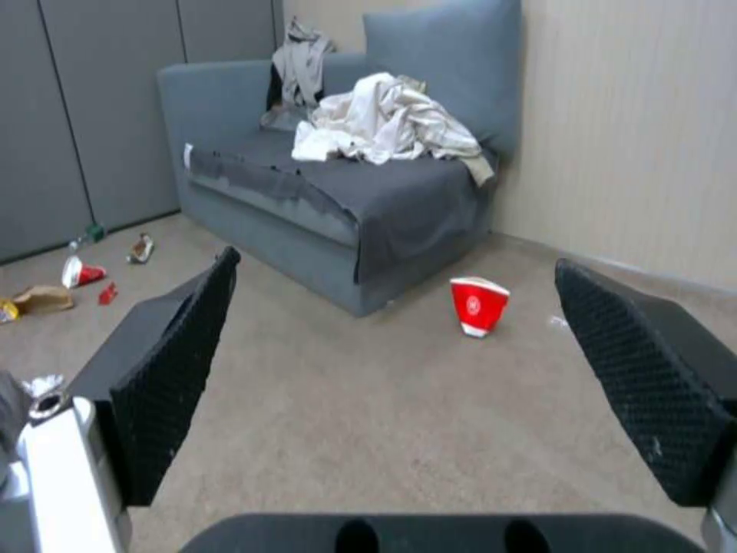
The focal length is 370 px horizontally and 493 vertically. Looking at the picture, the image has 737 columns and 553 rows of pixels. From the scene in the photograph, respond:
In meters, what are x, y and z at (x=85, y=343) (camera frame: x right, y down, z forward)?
(-0.814, 0.137, 1.070)

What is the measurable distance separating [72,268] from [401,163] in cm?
122.9

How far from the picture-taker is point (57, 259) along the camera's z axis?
1.58m

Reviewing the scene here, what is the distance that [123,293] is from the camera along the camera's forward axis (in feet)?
4.27

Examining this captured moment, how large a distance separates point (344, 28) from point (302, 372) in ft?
4.60

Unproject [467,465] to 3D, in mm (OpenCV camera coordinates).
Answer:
(178, 251, 675)

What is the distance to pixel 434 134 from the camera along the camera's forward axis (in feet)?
4.02

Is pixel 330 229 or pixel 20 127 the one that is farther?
pixel 20 127

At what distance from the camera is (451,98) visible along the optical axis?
131.4cm

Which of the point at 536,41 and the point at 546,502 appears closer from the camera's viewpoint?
the point at 546,502

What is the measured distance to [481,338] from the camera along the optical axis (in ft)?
3.20

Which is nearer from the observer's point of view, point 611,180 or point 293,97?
point 611,180

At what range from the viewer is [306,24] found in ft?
6.46

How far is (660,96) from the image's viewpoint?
1056 mm

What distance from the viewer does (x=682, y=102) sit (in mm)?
1028

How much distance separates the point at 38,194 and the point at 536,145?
201.5cm

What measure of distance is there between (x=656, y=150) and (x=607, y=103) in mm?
172

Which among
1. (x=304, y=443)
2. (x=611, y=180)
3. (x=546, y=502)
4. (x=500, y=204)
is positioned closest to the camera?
(x=546, y=502)

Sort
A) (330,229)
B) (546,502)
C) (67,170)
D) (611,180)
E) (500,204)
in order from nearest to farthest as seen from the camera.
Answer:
(546,502)
(330,229)
(611,180)
(500,204)
(67,170)

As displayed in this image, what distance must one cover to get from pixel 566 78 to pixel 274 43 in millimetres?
1554

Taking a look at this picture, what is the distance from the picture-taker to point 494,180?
1.32 m

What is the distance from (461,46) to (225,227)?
1069 millimetres

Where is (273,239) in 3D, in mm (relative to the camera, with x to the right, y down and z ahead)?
(-331, -105, 1306)
